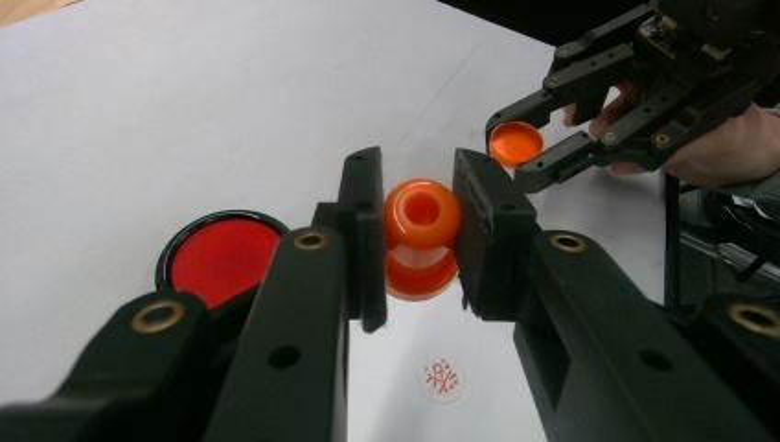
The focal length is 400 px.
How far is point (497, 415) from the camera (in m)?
0.187
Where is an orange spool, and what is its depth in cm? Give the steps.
Location: (420, 205)
Edge pixels: (423, 179), (423, 299)
Size in the image = 299 - 179 = 120 px
Real size ≈ 3.2 cm
Distance from the camera = focal length × real size / size in the image = 400 × 3.2 / 120 = 10.7 cm
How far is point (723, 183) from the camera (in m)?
0.246
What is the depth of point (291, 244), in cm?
7.5
